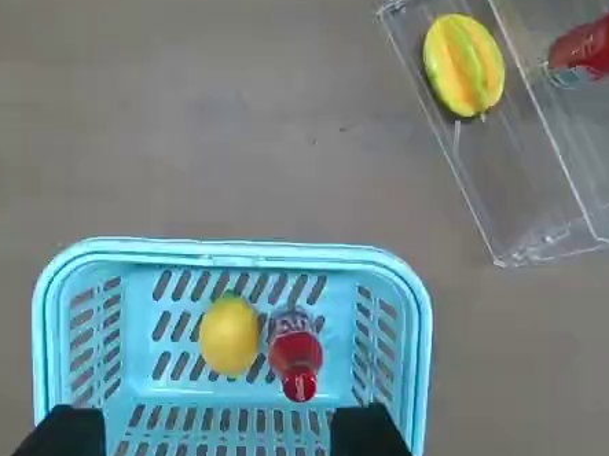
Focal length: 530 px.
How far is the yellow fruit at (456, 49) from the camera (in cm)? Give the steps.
True span ≈ 10.2 cm
Edge pixels: (440, 16), (486, 108)
Span in the image = √((486 − 440)² + (108 − 16)²) = 103 px
Depth = focal length × true span / span in the image = 530 × 10.2 / 103 = 52.5 cm
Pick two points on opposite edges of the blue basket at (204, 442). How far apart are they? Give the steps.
True span ≈ 31.9 cm
Edge pixels: (35, 373), (426, 386)
Span in the image = √((426 − 35)² + (386 − 373)²) = 391 px
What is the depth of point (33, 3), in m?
0.57
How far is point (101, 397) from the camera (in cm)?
53.4
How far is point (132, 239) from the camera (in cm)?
42.6
